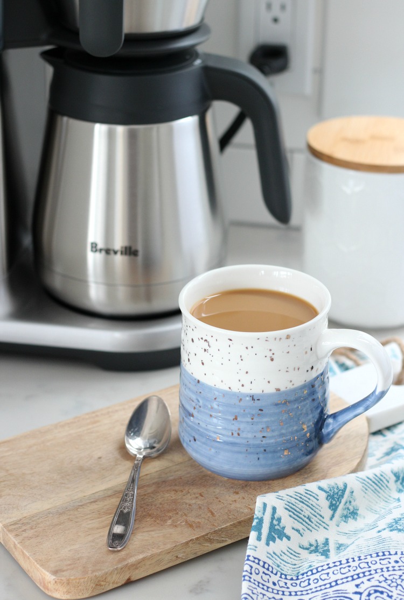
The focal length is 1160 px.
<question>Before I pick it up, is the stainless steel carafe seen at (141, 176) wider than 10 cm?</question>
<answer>yes</answer>
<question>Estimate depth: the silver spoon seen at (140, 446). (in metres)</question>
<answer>That's 0.751 m.</answer>
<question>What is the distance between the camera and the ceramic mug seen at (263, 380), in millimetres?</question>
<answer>690 mm, roughly.</answer>
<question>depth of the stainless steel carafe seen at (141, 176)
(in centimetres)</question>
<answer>That's 81.9 cm.</answer>
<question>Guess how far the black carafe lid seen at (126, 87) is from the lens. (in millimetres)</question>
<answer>It's 802 mm away.</answer>
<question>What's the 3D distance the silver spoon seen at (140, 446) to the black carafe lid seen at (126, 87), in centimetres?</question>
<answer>roughly 24.8 cm</answer>
